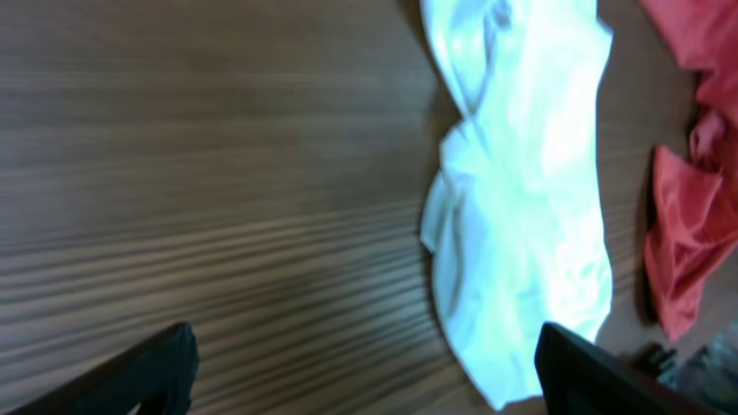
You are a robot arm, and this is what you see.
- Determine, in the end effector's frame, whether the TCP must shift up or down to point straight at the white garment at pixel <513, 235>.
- For pointing at the white garment at pixel <513, 235>, the required vertical shift in the gripper frame is down.
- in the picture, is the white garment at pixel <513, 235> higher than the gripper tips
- Yes.
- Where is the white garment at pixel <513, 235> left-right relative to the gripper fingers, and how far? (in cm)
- For the white garment at pixel <513, 235>: 9.9 centimeters right.
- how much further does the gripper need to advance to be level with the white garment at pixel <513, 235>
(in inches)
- Roughly 5.9 inches ahead of the tips.
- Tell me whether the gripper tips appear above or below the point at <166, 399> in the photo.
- The gripper tips appear above the point at <166, 399> in the photo.
